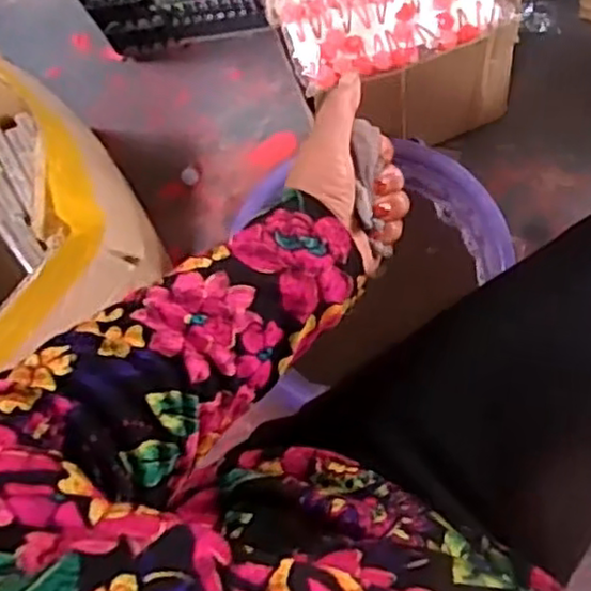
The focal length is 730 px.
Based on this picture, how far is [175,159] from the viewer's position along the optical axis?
2.993 ft

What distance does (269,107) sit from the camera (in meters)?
0.92

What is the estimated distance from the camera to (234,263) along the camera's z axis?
0.41 m

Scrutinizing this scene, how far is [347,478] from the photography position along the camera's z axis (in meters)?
0.41

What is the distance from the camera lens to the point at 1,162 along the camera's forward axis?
0.86 meters

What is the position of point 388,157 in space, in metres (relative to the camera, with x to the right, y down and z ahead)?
(0.062, -0.092, 0.474)

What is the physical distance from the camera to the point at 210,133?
0.92m

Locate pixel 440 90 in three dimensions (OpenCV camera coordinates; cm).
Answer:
(14.8, -21.0, 71.6)

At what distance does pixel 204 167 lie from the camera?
916 millimetres

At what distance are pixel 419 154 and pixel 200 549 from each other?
1.975ft

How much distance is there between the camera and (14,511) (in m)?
0.25

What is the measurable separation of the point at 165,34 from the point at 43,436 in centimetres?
70.6

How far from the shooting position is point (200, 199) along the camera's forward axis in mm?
920

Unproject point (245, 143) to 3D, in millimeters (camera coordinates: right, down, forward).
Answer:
(-59, -189, 911)
